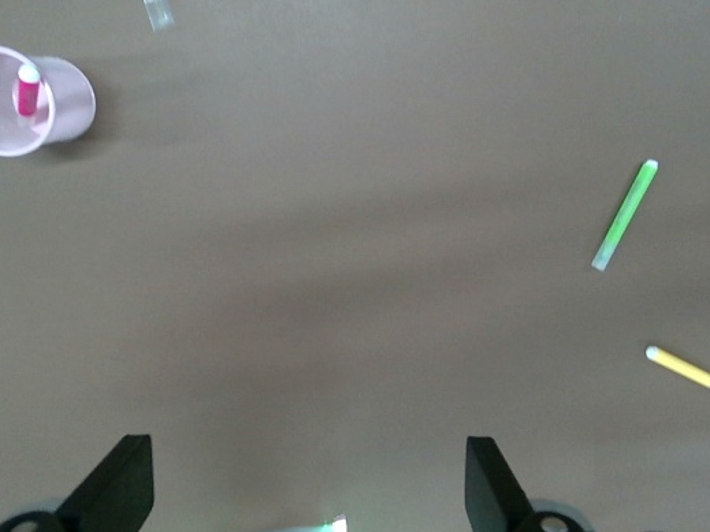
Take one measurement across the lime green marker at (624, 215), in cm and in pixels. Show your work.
True size: about 13.4 cm
Edges: (596, 269), (653, 160)
Size in the image = sqrt((653 - 596)^2 + (269 - 160)^2) = 123 px
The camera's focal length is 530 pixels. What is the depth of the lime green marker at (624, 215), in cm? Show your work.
Distance = focal length * true size / size in the image = 530 * 13.4 / 123 = 57.7 cm
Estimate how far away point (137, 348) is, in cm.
61.7
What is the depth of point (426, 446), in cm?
67.2
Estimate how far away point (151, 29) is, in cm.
52.3
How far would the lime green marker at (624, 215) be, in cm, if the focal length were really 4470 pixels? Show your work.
Distance = focal length * true size / size in the image = 4470 * 13.4 / 123 = 487.0 cm
